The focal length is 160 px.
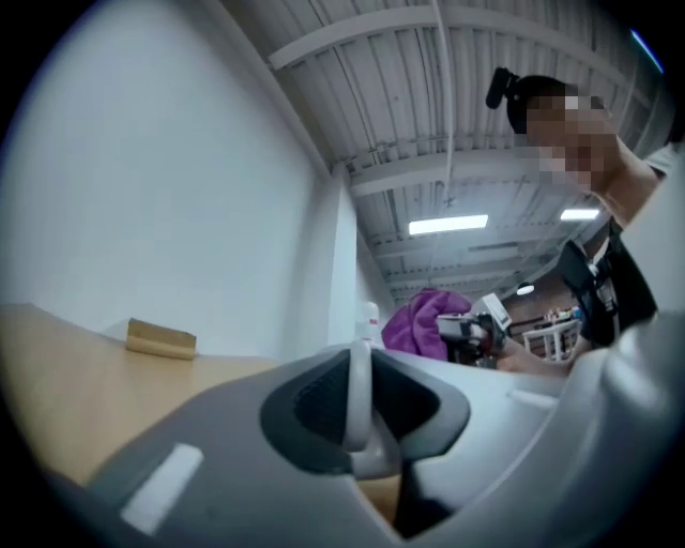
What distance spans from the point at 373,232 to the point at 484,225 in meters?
2.031

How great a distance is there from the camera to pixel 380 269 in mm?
4518

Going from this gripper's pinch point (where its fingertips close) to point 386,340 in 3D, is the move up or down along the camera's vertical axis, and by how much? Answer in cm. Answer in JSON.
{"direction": "down", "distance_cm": 5.3}

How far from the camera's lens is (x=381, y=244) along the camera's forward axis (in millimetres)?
3668

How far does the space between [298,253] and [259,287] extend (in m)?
0.457

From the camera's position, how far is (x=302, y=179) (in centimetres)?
136.5

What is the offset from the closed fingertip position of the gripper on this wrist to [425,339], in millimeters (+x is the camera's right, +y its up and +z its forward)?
(90, -37, 84)

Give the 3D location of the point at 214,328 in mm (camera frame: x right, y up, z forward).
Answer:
(-608, -251, 569)

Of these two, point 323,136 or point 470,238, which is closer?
point 323,136

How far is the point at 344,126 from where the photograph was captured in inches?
57.86

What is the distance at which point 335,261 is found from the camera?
1280mm

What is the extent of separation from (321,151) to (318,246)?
112.9cm

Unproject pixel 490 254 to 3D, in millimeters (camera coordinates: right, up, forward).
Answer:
(3563, 452, 3362)

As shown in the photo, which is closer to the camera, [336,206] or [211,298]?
[211,298]

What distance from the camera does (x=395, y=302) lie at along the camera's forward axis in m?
5.891

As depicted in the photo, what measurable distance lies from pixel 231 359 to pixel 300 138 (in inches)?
72.29

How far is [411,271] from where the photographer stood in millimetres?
4871

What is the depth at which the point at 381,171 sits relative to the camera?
1.840 meters

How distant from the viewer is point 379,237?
343.1cm

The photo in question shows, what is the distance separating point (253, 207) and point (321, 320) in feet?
2.817

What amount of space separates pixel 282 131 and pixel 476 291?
655.5cm

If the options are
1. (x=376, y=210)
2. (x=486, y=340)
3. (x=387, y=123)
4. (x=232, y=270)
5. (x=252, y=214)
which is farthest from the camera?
(x=376, y=210)

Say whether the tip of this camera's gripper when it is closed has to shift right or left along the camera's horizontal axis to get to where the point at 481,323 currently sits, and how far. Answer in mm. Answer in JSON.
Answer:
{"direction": "right", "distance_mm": 212}

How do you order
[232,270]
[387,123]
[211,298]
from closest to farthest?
[211,298] < [232,270] < [387,123]

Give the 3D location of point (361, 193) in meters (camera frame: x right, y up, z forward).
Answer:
(0.129, 1.036, 1.992)

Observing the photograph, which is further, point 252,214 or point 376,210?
point 376,210

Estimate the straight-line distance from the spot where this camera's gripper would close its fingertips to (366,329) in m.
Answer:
1.658
